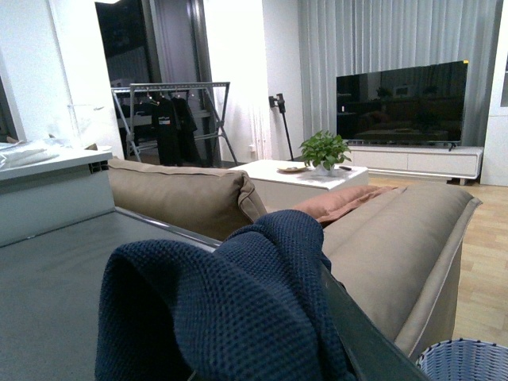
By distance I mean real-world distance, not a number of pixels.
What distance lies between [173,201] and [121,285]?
78.3 cm

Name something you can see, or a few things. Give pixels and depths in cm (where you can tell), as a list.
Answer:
- white coffee table (277, 178)
- woven basket (469, 361): 84.8 cm
- tan sofa (397, 246): 71.0 cm
- television (401, 104)
- clothes rack (181, 85)
- navy knit garment (230, 309)

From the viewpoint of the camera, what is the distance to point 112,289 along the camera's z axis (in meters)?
0.072

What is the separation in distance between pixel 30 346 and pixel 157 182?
2.112 ft

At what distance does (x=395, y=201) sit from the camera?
996 millimetres

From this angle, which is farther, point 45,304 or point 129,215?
point 129,215

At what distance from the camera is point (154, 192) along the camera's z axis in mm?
887

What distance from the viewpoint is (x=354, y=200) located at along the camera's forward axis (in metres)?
1.229

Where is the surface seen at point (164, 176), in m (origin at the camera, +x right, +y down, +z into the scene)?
(-0.262, -0.056, 0.923)

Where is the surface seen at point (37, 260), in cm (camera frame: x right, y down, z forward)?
(-34.0, 10.3, 49.3)

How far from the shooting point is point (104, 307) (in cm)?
7.3

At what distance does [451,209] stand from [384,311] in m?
0.619

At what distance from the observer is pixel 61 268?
45.9 centimetres

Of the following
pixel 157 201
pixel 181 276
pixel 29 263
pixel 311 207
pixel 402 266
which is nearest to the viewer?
pixel 181 276

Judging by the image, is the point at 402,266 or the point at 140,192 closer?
the point at 402,266

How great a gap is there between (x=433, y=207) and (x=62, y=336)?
0.971 meters

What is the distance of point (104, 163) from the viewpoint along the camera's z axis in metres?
0.708

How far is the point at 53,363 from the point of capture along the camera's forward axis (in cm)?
27.5
